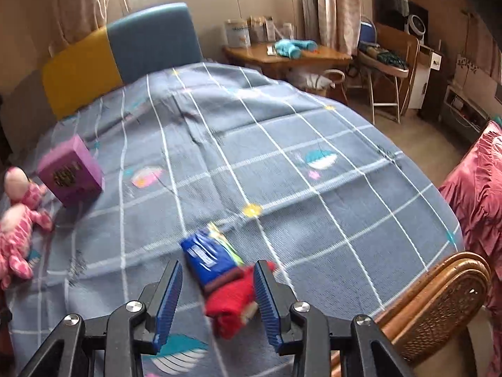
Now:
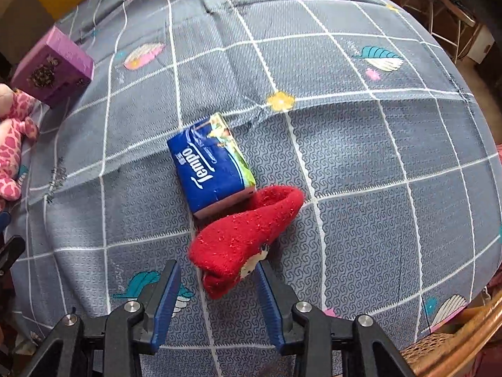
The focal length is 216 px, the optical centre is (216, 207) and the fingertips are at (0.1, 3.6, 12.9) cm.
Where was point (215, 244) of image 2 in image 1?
[224, 299]
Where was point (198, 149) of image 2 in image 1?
[202, 246]
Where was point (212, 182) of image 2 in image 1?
[215, 265]
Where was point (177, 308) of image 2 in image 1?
[195, 359]
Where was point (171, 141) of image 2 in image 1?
[181, 241]
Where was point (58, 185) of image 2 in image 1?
[78, 272]
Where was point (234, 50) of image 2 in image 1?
[216, 176]
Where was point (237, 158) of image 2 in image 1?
[230, 249]
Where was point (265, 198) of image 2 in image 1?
[250, 271]
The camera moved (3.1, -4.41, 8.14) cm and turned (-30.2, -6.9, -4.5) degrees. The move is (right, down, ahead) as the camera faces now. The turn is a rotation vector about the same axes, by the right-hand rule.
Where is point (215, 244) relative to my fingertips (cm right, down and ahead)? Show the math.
Match in image 1: (224, 299)
Lens distortion: too large to triangulate
Estimated depth ≈ 13.2 cm
Right of the camera = (x − centre x) × depth / focal length = (215 − 216) × 13.2 / 216 = -0.1 cm
Down from the camera = (y − centre y) × depth / focal length = (244 − 207) × 13.2 / 216 = 2.3 cm
Offset = (right, down, depth) − fingertips = (-0.1, 2.3, 13.2) − (0.1, 3.6, 12.9) = (-0.2, -1.3, 0.3) cm
Would the fingertips close on that exact spot? maybe
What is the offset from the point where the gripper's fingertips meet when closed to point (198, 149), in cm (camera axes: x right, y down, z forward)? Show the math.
Match in image 1: (202, 246)
Lens distortion: small
Without the rotation = (202, 246) rotated by (30.2, 6.9, 4.5) degrees = (230, 128)
Parallax in x = 230 − 198 = 32 px
Pixels from centre = 230 − 216 = 14 px
Depth = (focal length × move right − pixels from centre × move ahead) / parallax = (216 × 3.1 − 14 × 8.14) / 32 = (669.6 − 113.96) / 32 = 555.64 / 32 = 17.4 cm
Right of the camera ≈ -1.6 cm
Down from the camera ≈ -4.8 cm
Offset = (right, down, depth) − fingertips = (-1.6, -4.8, 17.4) − (0.1, 3.6, 12.9) = (-1.7, -8.4, 4.5) cm
Would the fingertips close on that exact spot? no
